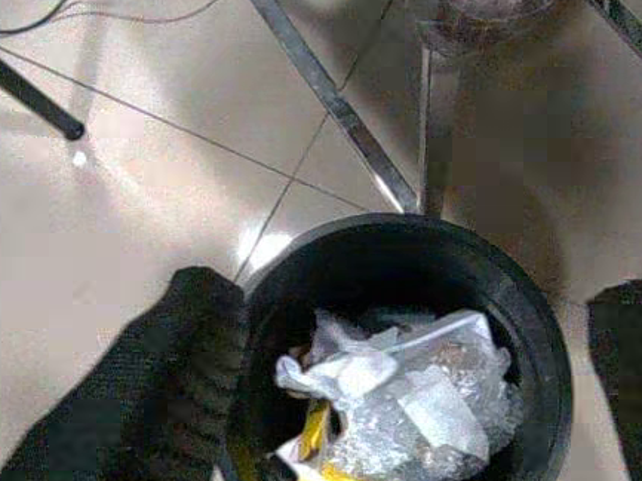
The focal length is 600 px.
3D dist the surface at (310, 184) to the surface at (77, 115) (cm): 31.1
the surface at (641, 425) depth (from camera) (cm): 8.1
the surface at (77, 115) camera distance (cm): 77.9
